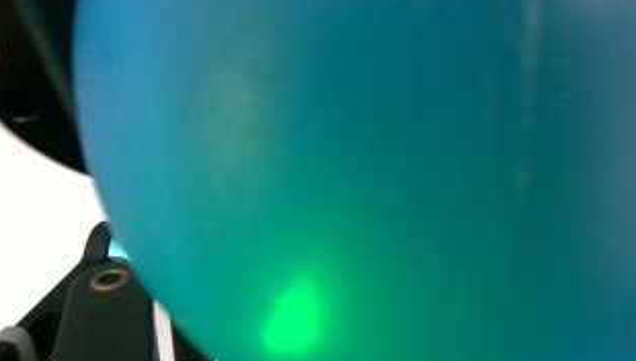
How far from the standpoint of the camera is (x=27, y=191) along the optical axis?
8.94 inches

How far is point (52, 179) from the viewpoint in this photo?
0.232 m

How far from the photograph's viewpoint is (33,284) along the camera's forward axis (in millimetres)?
203

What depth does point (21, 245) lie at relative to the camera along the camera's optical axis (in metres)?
0.212

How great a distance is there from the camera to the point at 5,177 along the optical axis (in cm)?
23.0

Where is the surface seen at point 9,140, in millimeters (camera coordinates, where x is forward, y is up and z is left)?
(243, 23, 179)

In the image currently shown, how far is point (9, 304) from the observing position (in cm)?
19.7

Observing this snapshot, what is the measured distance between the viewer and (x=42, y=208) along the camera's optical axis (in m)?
0.223

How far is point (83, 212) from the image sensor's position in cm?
22.4

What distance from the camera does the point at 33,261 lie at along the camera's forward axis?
0.208 m

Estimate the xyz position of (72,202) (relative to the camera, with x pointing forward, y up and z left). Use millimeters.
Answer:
(226, -12, 130)
